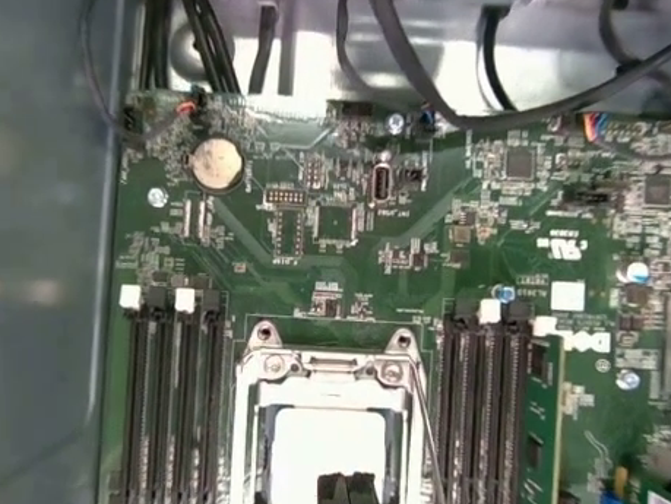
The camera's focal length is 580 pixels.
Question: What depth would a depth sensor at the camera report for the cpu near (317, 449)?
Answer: 22.4 cm.

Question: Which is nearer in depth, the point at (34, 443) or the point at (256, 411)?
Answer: The point at (34, 443).

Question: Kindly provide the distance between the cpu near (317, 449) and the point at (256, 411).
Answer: 2.8 cm.

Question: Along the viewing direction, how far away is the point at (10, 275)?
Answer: 15.8 cm.

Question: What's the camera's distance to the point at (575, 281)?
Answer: 24.2 cm.

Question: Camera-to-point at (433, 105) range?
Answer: 21.0 cm.

